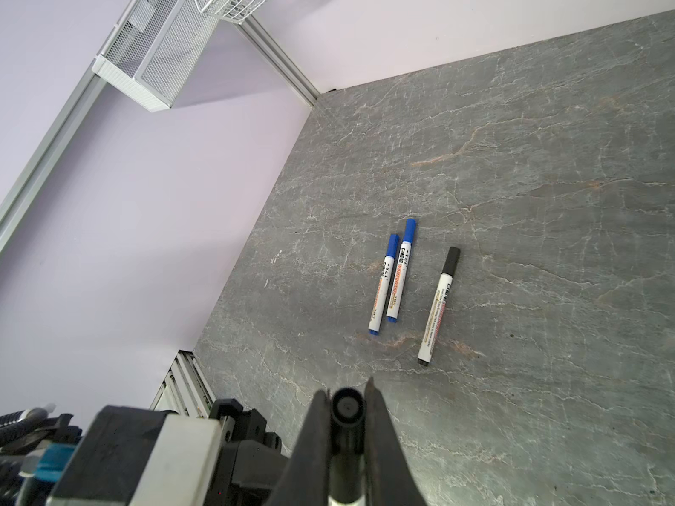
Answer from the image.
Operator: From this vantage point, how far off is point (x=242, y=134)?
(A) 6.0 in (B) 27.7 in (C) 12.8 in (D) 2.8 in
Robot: (B) 27.7 in
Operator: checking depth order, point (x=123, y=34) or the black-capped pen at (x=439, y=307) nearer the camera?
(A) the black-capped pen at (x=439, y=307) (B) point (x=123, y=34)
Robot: (A) the black-capped pen at (x=439, y=307)
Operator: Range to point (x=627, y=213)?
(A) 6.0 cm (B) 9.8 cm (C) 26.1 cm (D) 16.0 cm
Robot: (C) 26.1 cm
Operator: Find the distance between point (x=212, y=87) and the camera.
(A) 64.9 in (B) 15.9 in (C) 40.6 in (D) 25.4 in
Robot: (D) 25.4 in
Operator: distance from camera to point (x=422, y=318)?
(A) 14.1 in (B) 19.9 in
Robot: (A) 14.1 in
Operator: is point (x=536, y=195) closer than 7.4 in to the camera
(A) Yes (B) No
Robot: (B) No
